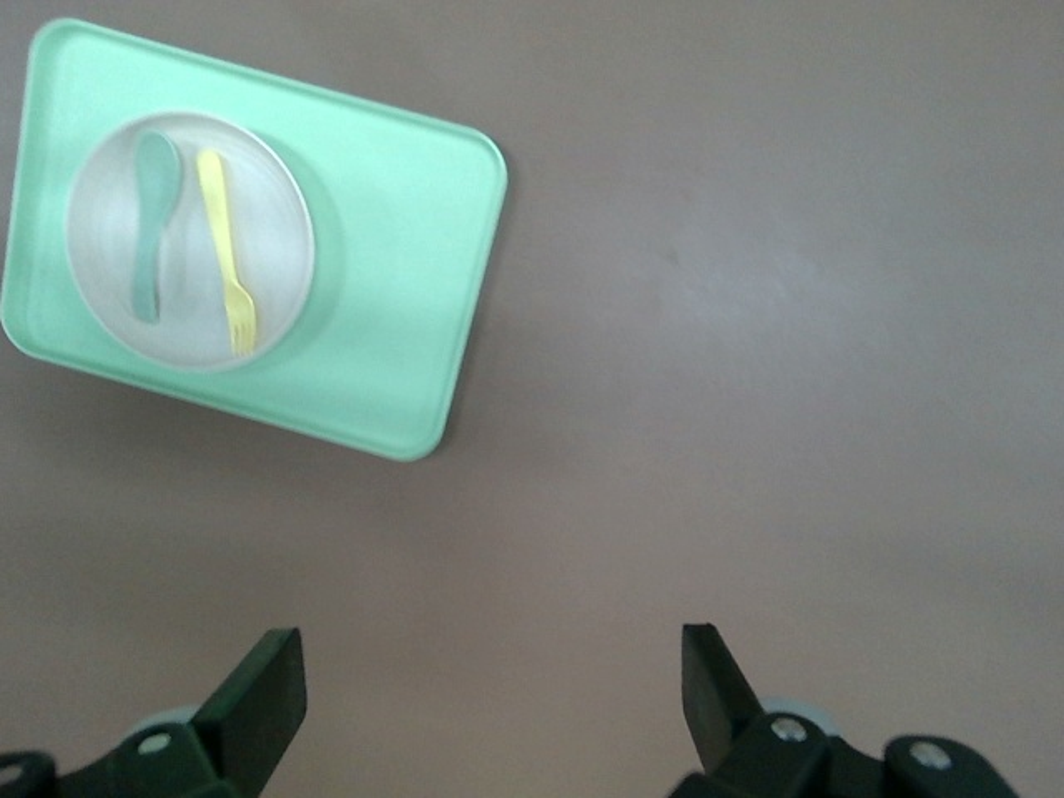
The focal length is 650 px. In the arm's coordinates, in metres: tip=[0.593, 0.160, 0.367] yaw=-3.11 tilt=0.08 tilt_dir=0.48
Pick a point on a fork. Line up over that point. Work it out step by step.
Fork: pixel (241, 320)
Where the gripper would land: (550, 406)
Gap right in the picture ≈ -0.249 m
Gap up in the picture ≈ 0.074 m
Picture right, in the arm's axes = (cos(yaw), sin(yaw)) = (cos(-3.11), sin(-3.11)) = (-1.000, -0.032)
Picture up, in the arm's axes = (-sin(yaw), cos(yaw)) = (0.032, -1.000)
Move = gap right × picture right + gap up × picture up = -0.249 × (-1.000, -0.032) + 0.074 × (0.032, -1.000) = (0.251, -0.066) m
Target = tip + move = (0.593, 0.160) + (0.251, -0.066) = (0.844, 0.094) m
Length of the move = √(0.251² + (-0.066)²) = 0.260 m
Lined up to begin with (within 0.02 m)? 0.260 ≥ 0.02, so no
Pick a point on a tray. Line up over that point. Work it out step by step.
Tray: pixel (401, 187)
Where the gripper would land: (550, 406)
Gap right in the picture ≈ -0.116 m
Gap up in the picture ≈ 0.176 m
Picture right, in the arm's axes = (cos(yaw), sin(yaw)) = (cos(-3.11), sin(-3.11)) = (-1.000, -0.032)
Picture up, in the arm's axes = (-sin(yaw), cos(yaw)) = (0.032, -1.000)
Move = gap right × picture right + gap up × picture up = -0.116 × (-1.000, -0.032) + 0.176 × (0.032, -1.000) = (0.122, -0.172) m
Target = tip + move = (0.593, 0.160) + (0.122, -0.172) = (0.715, -0.012) m
Length of the move = √(0.122² + (-0.172)²) = 0.211 m
Lined up to begin with (within 0.02 m)? 0.211 ≥ 0.02, so no
